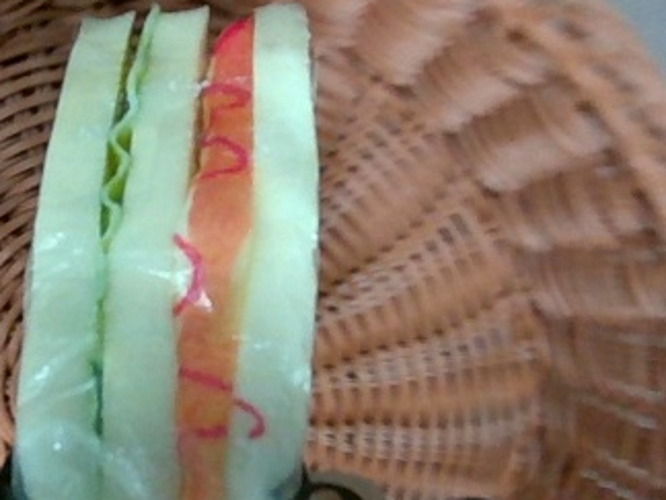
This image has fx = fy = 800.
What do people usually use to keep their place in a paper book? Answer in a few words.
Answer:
A bookmark
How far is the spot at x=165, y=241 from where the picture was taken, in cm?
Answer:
13.2 cm
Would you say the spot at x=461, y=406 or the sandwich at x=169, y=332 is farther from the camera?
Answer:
The spot at x=461, y=406
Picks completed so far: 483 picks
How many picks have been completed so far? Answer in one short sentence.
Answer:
So far, 483 picks have been completed.
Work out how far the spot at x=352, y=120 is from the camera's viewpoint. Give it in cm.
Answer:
20.4 cm
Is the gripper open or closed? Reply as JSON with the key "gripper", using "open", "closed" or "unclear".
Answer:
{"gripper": "unclear"}
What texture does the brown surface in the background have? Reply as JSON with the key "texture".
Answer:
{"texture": "woven"}
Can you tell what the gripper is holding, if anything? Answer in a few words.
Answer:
Can't tell from this view
